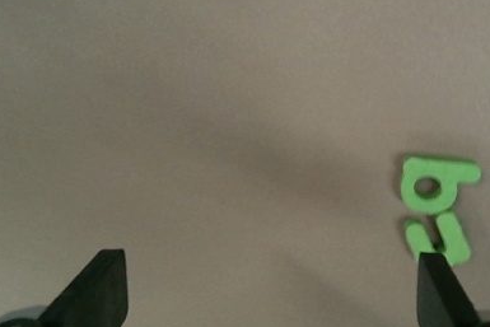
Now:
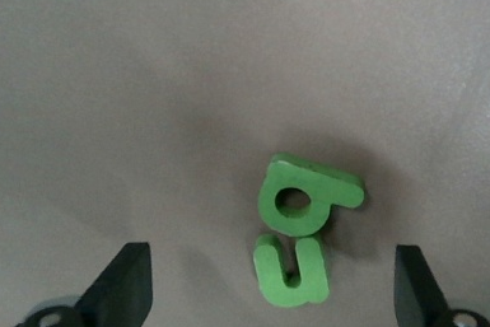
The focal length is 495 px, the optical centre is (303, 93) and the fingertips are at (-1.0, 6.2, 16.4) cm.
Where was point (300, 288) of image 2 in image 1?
[448, 253]
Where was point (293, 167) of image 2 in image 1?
[422, 161]
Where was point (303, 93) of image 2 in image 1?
[416, 105]
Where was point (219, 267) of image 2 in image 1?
[380, 248]
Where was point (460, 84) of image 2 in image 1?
out of view
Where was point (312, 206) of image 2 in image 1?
[443, 188]
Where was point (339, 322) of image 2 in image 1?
[483, 276]
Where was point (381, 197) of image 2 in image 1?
out of view
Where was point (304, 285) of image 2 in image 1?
[450, 250]
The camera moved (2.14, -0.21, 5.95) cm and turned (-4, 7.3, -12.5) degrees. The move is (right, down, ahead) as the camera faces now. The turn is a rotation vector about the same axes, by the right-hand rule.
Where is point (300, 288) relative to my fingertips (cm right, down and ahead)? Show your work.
In image 1: (448, 253)
Lens distortion: small
With the camera's turn undone = (448, 253) rotated by (4, -7.3, 12.5) degrees = (348, 232)
Disparity in y = 232 - 288 = -56 px
Pixels from centre = 232 - 93 = 139 px
Depth = (focal length * move down - pixels from centre * move ahead) / disparity = (495 * (-0.21) - 139 * 5.95) / (-56) = (-103.95 - 827.05) / (-56) = -931 / (-56) = 16.6 cm
Right of the camera = (x - centre x) * depth / focal length = (300 - 303) * 16.6 / 495 = -0.1 cm
Down from the camera = (y - centre y) * depth / focal length = (288 - 93) * 16.6 / 495 = 6.5 cm
Offset = (right, down, depth) - fingertips = (-0.1, 6.5, 16.6) - (-1.0, 6.2, 16.4) = (0.9, 0.3, 0.2) cm
Would the fingertips close on that exact spot? yes
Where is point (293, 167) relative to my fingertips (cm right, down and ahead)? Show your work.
In image 1: (422, 161)
Lens distortion: small
With the camera's turn undone = (422, 161) rotated by (4, -7.3, 12.5) degrees = (343, 142)
Disparity in x = 343 - 293 = 50 px
Pixels from centre = 343 - 303 = 40 px
Depth = (focal length * move right - pixels from centre * move ahead) / disparity = (495 * 2.14 - 40 * 5.95) / 50 = (1059.3 - 238) / 50 = 821.3 / 50 = 16.4 cm
Right of the camera = (x - centre x) * depth / focal length = (293 - 303) * 16.4 / 495 = -0.3 cm
Down from the camera = (y - centre y) * depth / focal length = (167 - 93) * 16.4 / 495 = 2.5 cm
Offset = (right, down, depth) - fingertips = (-0.3, 2.5, 16.4) - (-1.0, 6.2, 16.4) = (0.7, -3.7, 0.0) cm
Would the fingertips close on that exact spot? no
